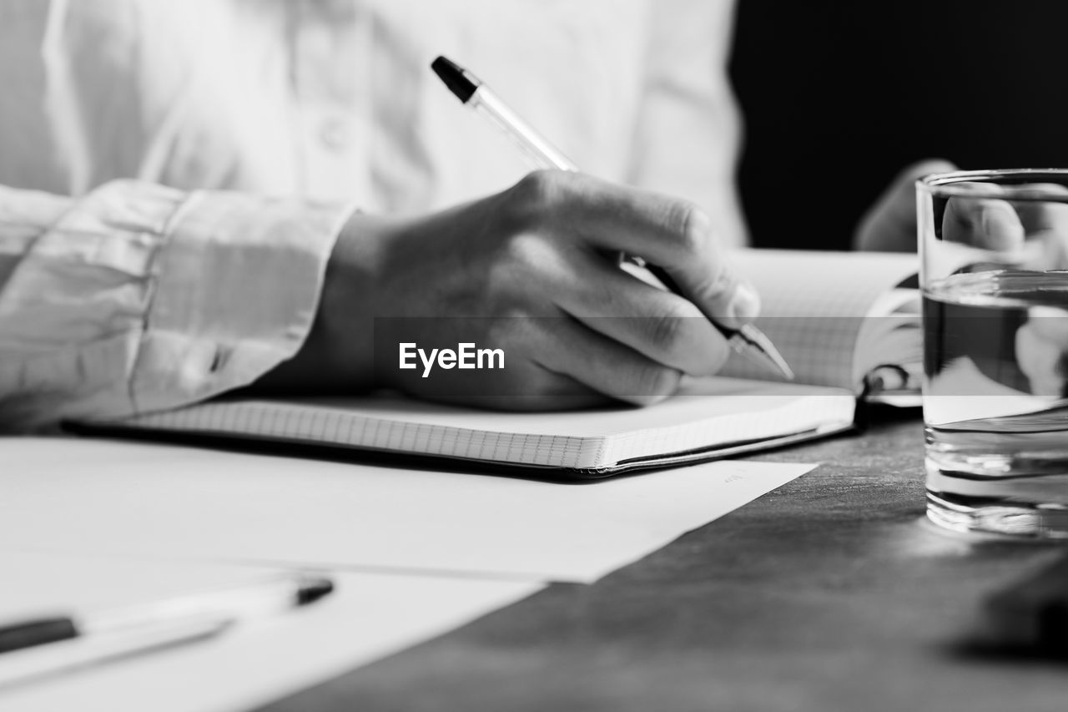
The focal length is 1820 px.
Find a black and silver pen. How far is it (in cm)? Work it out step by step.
Location: (556, 159)
Opposite edges: (434, 60), (793, 377)
Span in the image = √((793 - 434)² + (377 - 60)²) = 479 px
Physical span ≈ 13.5 cm
Distance from the camera = focal length × physical span / span in the image = 1820 × 13.5 / 479 = 51.3 cm
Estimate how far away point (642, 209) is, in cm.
46.8
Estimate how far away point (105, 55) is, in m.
0.601
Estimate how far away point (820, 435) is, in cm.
48.5
